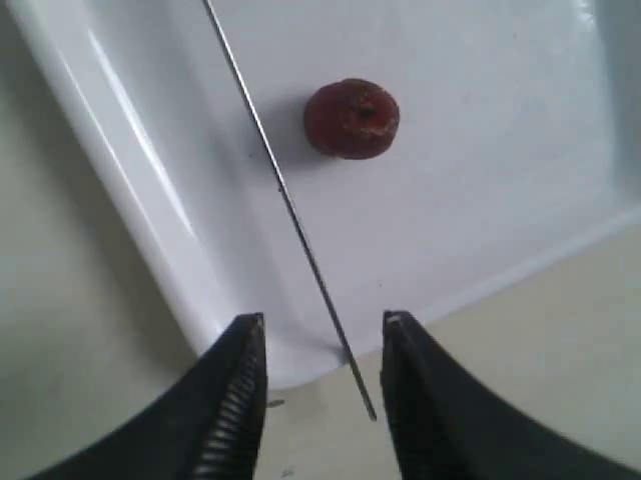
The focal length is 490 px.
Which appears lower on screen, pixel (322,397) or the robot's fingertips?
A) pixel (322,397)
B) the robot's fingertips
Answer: A)
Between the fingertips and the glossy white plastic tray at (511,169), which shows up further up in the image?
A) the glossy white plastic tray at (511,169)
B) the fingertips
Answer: A)
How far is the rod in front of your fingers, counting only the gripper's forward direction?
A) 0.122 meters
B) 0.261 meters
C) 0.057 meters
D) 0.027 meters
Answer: C)
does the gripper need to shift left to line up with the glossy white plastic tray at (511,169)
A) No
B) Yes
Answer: A)
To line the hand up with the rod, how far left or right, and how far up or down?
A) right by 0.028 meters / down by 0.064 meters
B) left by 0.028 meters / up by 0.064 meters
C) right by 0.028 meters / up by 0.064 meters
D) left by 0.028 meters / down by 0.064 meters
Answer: B)
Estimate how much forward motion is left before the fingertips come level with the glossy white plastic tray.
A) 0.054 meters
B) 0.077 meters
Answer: B)
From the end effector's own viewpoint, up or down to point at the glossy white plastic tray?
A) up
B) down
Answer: A)
